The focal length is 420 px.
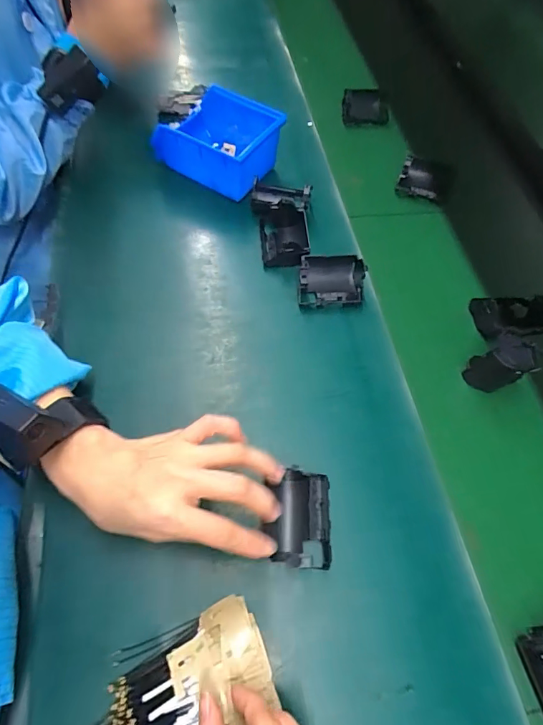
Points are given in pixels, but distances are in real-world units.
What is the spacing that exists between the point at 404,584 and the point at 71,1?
77.5cm

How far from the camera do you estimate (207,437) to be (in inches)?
11.92

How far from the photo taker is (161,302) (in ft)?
1.49

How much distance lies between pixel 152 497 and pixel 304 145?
1.791 feet

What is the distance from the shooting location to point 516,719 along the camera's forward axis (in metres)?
0.32

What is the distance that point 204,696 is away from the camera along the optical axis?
27.5 cm

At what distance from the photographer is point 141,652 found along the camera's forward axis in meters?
0.31

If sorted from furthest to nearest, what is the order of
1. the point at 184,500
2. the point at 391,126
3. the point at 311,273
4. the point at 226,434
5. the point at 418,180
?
the point at 391,126 > the point at 418,180 > the point at 311,273 > the point at 226,434 > the point at 184,500

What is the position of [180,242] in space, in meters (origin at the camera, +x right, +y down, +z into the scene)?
(-0.111, -0.146, 0.496)

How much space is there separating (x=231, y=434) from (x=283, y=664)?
17.3 cm

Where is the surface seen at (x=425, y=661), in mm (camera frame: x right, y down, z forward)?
(112, 217, 324)

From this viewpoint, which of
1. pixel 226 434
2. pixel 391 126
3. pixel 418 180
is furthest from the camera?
pixel 391 126

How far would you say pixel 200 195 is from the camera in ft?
1.77

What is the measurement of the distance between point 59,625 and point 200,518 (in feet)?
0.51

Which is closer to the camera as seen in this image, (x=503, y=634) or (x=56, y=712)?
(x=56, y=712)

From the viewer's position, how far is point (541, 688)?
1.068ft

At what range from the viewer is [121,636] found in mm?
319

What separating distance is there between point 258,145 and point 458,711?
548 mm

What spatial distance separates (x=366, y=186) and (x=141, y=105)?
14.08 inches

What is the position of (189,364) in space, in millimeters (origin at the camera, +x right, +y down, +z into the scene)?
(-83, 1, 418)

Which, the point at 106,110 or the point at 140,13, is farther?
the point at 106,110

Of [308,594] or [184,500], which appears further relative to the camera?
[308,594]

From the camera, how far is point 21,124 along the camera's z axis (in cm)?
45.1
